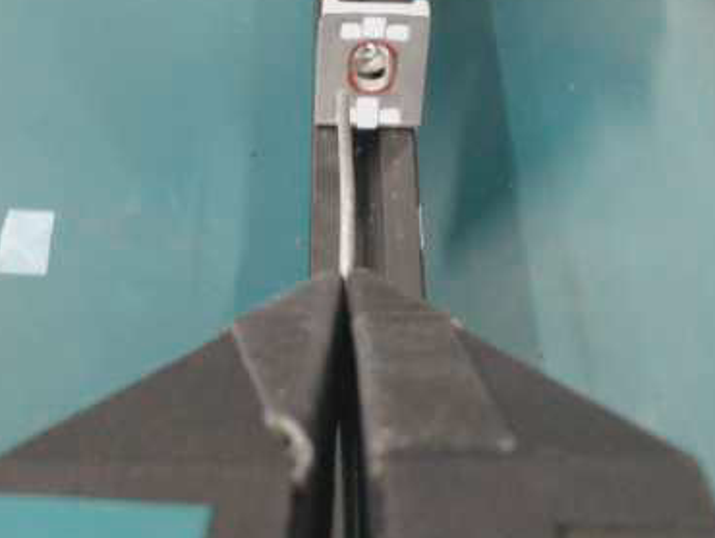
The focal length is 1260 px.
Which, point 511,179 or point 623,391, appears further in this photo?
point 511,179

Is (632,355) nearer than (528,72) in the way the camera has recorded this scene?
Yes

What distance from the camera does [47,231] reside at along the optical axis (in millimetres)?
257

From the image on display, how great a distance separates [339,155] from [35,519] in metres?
0.153

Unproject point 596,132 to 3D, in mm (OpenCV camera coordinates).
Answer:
(54, -31, 284)

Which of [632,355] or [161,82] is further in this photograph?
[161,82]

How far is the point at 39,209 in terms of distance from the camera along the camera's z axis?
0.261 metres

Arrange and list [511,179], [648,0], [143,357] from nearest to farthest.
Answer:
[143,357] → [511,179] → [648,0]

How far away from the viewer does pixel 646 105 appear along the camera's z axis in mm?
291

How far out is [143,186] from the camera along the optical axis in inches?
10.49

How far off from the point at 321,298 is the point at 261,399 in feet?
0.136

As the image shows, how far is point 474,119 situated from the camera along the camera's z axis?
11.23 inches

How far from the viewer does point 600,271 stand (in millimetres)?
257

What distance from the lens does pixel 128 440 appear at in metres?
0.084

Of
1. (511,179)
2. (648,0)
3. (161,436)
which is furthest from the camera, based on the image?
(648,0)

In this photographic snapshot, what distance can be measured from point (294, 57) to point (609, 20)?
0.261 feet

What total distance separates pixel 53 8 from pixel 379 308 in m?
0.198

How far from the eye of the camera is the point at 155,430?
0.086 meters

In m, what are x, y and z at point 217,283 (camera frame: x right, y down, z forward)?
(-0.028, 0.003, 0.250)

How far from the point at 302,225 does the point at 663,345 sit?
77mm

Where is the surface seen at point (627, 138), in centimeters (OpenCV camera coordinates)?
(6.1, -2.9, 28.4)

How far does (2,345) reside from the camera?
0.780 ft

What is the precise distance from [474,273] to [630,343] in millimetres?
34
